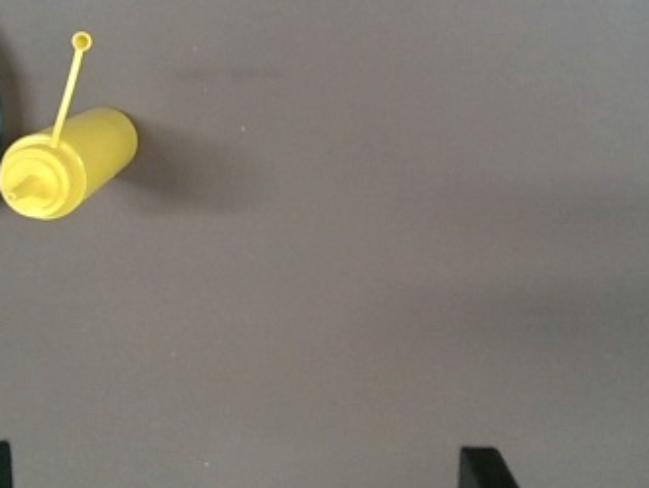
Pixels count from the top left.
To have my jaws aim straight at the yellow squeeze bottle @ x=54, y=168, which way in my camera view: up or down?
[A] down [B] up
B

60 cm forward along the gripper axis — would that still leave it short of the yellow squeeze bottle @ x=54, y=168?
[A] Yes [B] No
B

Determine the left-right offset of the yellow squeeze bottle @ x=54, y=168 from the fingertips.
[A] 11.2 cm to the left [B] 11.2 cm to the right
A

